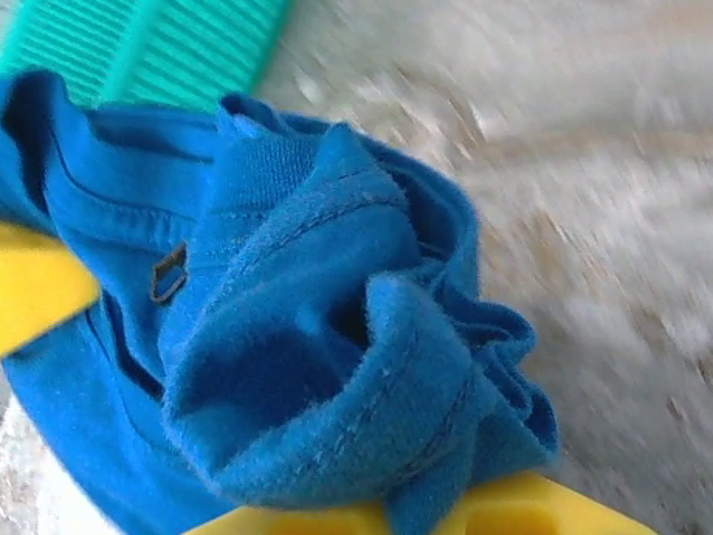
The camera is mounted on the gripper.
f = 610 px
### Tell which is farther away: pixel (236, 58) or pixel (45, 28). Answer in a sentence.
Pixel (45, 28) lies farther out.

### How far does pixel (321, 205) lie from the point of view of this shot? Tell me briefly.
Roughly 4 in.

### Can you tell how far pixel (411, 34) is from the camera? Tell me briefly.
14 in.

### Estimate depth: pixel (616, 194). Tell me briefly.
About 9 in from the camera.

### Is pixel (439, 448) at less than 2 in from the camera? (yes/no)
no

